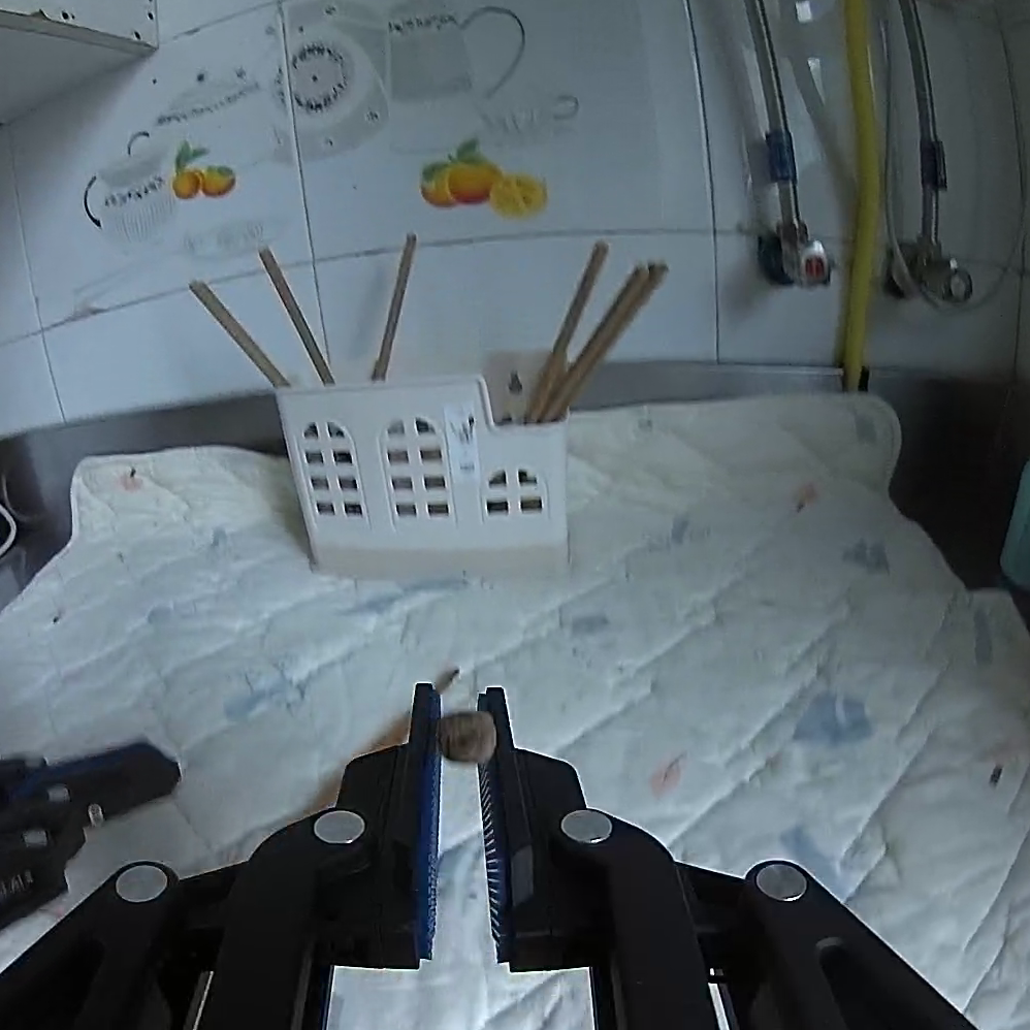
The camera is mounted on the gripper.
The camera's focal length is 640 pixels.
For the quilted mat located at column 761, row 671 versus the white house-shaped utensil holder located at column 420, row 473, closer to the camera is the quilted mat.
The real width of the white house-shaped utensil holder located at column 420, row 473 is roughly 0.188m.
